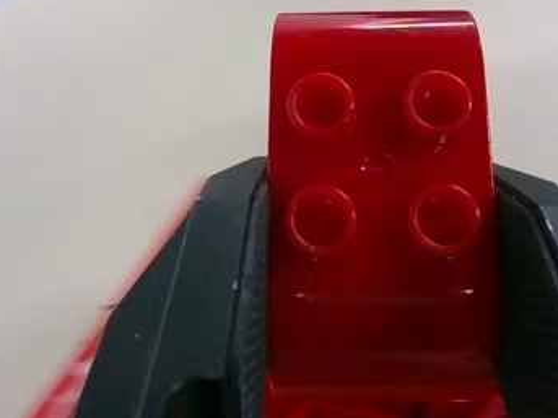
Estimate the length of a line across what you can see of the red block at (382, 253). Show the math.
True span ~ 5.1 cm
Endpoints: (381, 14), (384, 385)
Apparent span = sqrt((384 - 381)**2 + (385 - 14)**2) = 371 px
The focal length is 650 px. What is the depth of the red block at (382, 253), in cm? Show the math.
Distance = focal length * true span / apparent span = 650 * 5.1 / 371 = 8.9 cm
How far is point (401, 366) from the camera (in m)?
0.09
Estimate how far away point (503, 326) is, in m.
0.08
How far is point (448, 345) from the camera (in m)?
0.08
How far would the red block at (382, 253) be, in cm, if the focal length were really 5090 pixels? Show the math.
Distance = focal length * true span / apparent span = 5090 * 5.1 / 371 = 70.0 cm
